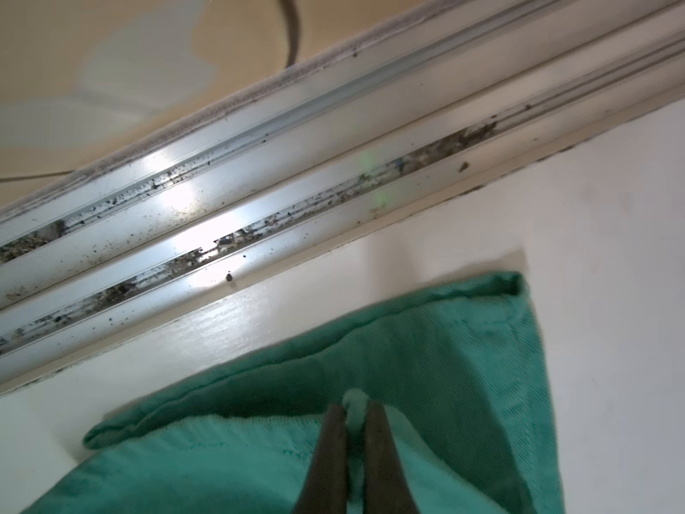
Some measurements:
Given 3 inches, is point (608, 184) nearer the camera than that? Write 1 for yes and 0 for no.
0
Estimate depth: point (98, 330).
Depth: 6.0 inches.
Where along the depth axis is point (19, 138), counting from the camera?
Roughly 4.1 inches.
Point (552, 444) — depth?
Depth: 5.8 inches.
